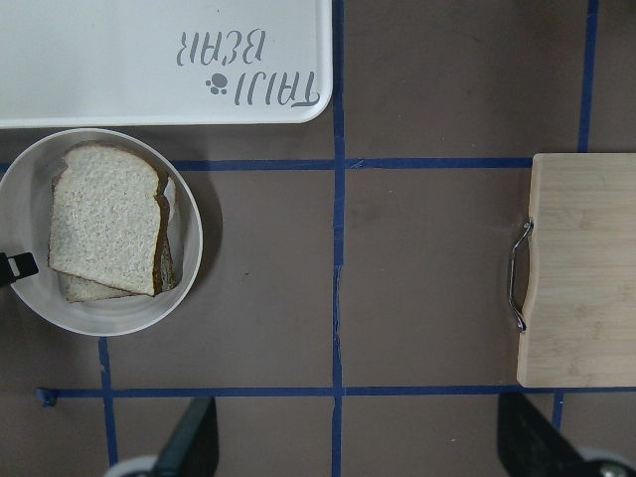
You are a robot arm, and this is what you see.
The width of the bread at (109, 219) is 11 centimetres.
